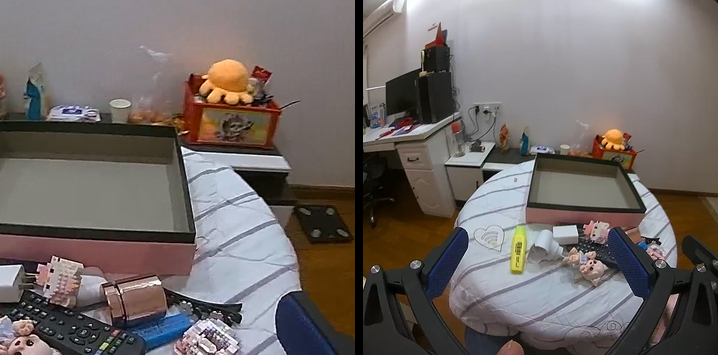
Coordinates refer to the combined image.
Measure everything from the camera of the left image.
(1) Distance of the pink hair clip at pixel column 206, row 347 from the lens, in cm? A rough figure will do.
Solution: 28 centimetres
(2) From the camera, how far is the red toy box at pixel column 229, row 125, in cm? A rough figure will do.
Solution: 124 centimetres
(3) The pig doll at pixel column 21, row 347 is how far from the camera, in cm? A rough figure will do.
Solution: 25 centimetres
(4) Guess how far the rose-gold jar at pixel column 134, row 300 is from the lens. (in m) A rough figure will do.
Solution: 0.30 metres
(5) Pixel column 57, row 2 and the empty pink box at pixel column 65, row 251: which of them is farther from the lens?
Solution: pixel column 57, row 2
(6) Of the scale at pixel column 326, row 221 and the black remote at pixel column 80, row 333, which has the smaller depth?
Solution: the black remote
